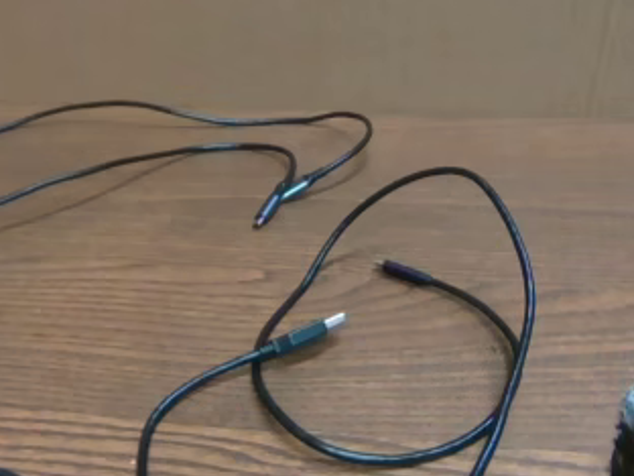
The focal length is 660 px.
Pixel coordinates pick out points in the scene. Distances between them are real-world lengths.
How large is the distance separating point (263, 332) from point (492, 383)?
121 mm

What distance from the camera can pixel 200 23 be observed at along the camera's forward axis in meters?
0.59

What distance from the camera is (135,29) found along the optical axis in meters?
0.60

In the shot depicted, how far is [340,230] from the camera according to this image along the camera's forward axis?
1.461ft

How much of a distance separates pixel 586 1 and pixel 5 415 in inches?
20.59

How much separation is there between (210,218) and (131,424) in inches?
7.20

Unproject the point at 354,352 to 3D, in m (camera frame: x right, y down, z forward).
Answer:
(0.019, 0.060, 0.352)

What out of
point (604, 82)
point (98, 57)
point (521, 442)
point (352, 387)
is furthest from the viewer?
point (98, 57)

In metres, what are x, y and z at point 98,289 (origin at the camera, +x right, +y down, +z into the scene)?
(-0.132, 0.031, 0.398)

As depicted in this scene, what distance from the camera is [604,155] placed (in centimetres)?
53.3

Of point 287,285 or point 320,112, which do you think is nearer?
point 287,285

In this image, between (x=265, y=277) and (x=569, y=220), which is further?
(x=569, y=220)

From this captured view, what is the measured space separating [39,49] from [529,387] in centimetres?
54.2

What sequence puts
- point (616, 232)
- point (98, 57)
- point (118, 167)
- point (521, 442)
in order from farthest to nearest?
point (98, 57)
point (118, 167)
point (616, 232)
point (521, 442)

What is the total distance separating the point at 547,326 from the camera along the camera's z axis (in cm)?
36.6

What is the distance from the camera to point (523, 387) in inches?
13.00

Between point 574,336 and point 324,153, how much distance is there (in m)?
0.26

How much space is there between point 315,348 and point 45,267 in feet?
0.62

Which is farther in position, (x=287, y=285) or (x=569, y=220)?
(x=569, y=220)

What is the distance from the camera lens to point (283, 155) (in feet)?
1.79

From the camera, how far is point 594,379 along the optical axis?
0.33 meters

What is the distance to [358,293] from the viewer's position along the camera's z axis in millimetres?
392

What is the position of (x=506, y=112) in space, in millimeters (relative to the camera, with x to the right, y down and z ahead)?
(175, -115, 605)
